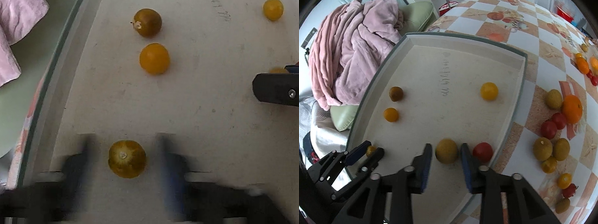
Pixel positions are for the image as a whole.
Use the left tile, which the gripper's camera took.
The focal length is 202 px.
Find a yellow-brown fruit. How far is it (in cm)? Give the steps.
Pixel: (127, 158)
Edges: (107, 159), (146, 159)
Apparent span = 146 - 107 = 39 px
True span ≈ 2.2 cm
Distance = focal length * true span / apparent span = 202 * 2.2 / 39 = 11.4 cm
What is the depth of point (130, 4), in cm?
17.7
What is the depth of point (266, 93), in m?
0.11
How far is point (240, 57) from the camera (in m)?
0.14
